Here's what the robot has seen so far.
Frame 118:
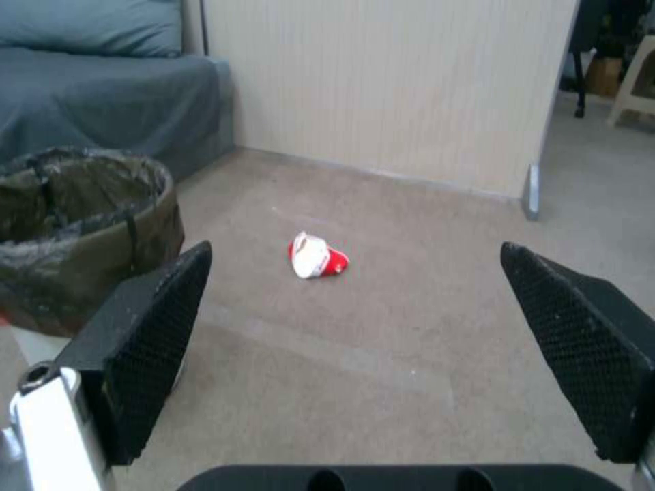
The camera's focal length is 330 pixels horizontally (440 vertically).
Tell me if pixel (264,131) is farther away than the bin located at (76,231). Yep.
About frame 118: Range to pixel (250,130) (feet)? About 5 ft.
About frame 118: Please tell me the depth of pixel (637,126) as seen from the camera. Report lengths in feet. About 8 ft.
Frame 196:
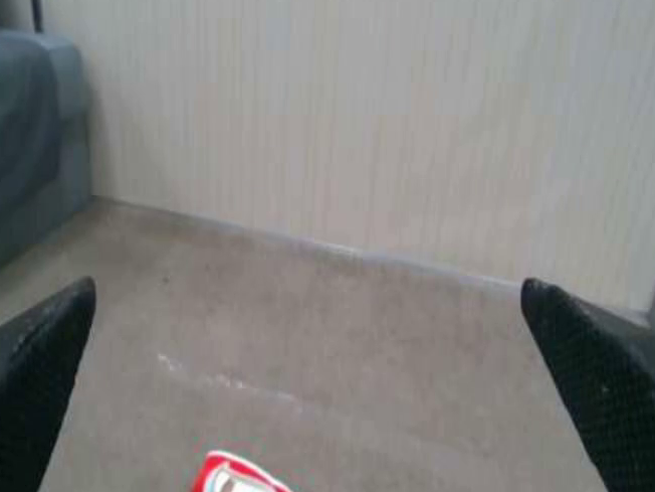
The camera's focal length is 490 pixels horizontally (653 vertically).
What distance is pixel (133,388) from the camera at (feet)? About 2 ft.
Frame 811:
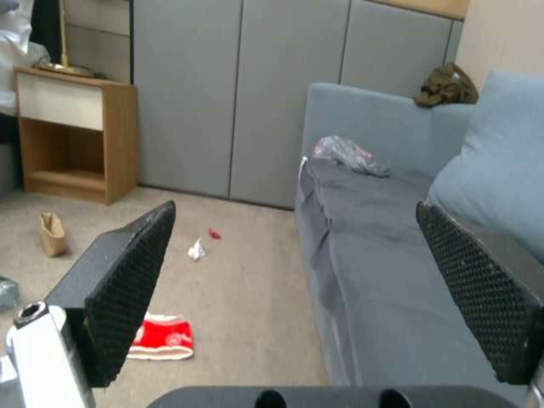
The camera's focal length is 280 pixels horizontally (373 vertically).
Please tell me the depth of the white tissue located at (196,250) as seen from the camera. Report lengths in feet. About 4 ft.
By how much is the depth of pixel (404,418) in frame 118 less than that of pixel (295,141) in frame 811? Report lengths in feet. 3 ft.
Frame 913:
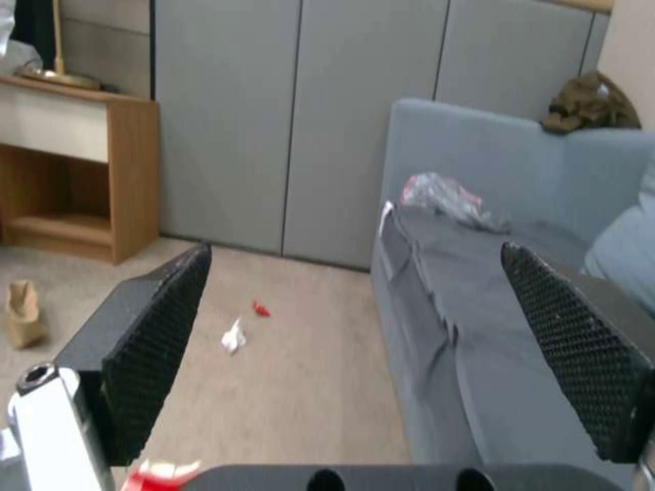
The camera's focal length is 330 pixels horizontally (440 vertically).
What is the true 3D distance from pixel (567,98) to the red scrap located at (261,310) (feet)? About 4 ft.
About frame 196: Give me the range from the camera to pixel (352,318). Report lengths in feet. About 3 ft.
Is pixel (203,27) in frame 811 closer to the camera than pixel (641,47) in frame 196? Nope.
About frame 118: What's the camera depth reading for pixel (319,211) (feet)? About 4 ft.
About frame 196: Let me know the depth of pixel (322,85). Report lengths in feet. About 3 ft.
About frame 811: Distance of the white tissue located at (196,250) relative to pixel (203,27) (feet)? About 3 ft.
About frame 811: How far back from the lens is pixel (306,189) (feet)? About 3 ft.
